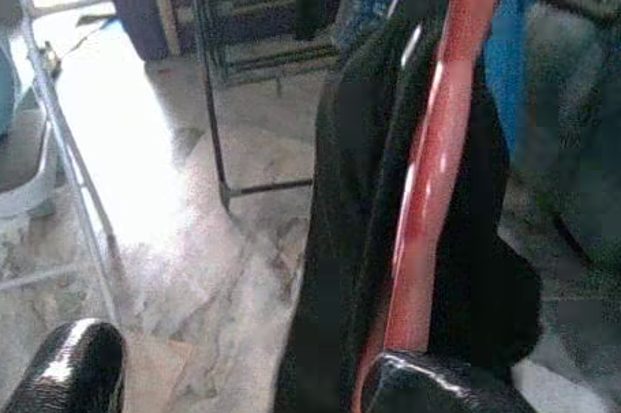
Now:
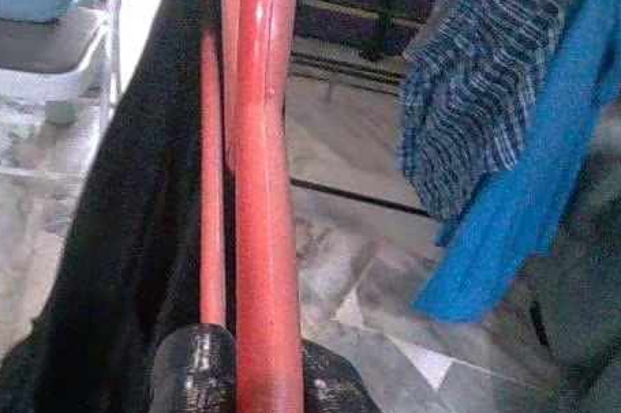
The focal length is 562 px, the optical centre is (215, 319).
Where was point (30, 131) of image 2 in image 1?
[20, 234]
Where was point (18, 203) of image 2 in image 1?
[32, 306]
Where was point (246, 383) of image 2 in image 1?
moved
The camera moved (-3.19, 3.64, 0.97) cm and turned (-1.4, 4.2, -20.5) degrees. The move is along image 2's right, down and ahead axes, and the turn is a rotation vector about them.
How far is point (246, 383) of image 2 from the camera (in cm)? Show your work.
Match in image 1: it moved, so can't triangulate
Depth by eye: about 7.1 cm
